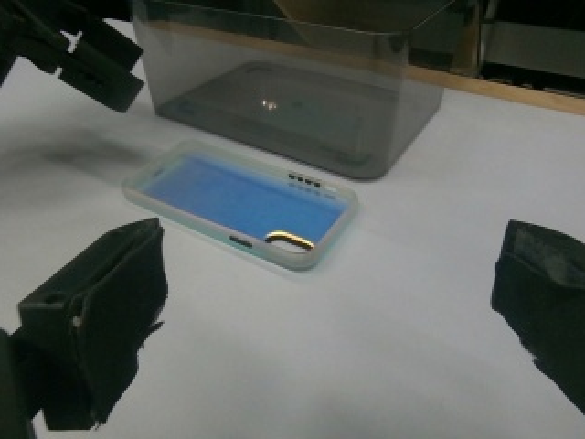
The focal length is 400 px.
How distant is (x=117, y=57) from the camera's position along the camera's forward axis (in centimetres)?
29.3

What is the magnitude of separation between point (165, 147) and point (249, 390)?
0.217 metres

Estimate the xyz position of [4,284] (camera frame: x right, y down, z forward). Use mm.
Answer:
(-155, 35, 210)

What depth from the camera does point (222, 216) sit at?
0.251m

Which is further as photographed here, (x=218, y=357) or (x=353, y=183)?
(x=353, y=183)

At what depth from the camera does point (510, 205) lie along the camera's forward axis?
0.257m

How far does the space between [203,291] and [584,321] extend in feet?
0.557

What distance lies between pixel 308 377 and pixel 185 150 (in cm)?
20.5

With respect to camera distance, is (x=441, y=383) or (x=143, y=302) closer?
(x=143, y=302)

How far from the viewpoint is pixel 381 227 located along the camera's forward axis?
0.242 meters

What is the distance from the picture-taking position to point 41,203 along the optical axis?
0.861 ft

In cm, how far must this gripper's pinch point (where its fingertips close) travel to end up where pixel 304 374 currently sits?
8.4

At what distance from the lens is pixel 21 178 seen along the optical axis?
0.286 m

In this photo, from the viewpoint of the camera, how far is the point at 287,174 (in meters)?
0.284

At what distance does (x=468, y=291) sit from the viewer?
20.4cm

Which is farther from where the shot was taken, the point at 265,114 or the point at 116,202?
the point at 265,114

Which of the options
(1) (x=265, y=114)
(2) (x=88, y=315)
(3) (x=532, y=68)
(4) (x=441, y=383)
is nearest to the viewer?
(2) (x=88, y=315)

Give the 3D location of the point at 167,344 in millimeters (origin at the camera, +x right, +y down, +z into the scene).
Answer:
(-58, 58, 182)

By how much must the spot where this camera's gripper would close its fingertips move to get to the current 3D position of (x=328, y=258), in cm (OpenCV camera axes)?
(1.2, 1.6, 11.1)

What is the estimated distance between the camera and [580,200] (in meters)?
0.262

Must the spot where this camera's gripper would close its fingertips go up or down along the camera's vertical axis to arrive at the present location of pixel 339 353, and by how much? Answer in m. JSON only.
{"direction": "down", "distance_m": 0.054}

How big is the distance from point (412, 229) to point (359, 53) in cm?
10.7

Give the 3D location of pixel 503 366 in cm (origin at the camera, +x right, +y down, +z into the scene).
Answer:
(9.2, 6.4, 17.3)

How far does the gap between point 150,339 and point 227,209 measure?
98 mm

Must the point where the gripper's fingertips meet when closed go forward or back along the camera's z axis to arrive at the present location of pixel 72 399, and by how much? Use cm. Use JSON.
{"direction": "back", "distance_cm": 5.0}

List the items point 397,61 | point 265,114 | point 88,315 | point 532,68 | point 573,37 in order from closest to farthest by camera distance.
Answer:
1. point 88,315
2. point 397,61
3. point 265,114
4. point 573,37
5. point 532,68

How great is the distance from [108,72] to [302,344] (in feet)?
0.578
